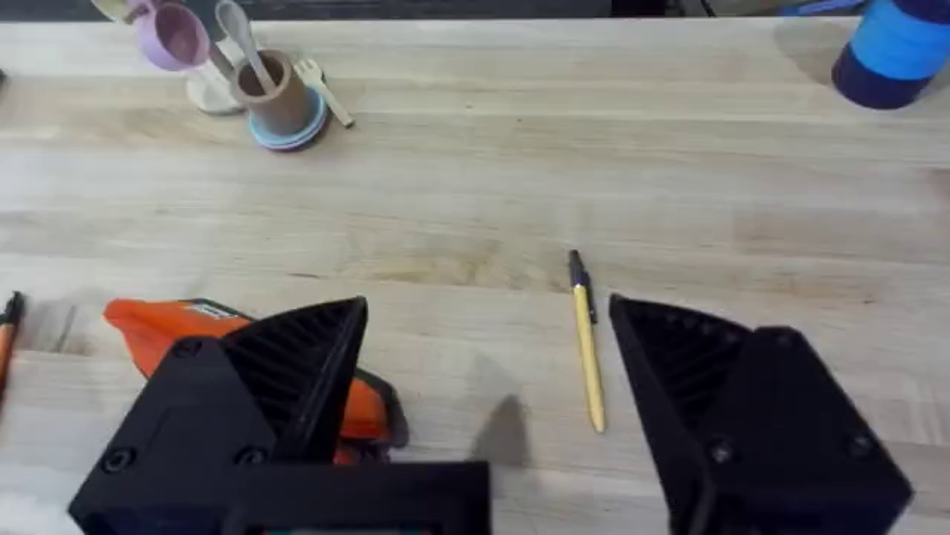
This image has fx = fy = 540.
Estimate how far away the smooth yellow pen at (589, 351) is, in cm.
42.6
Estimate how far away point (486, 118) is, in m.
0.534
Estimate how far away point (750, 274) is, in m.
0.434
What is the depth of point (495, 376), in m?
0.424
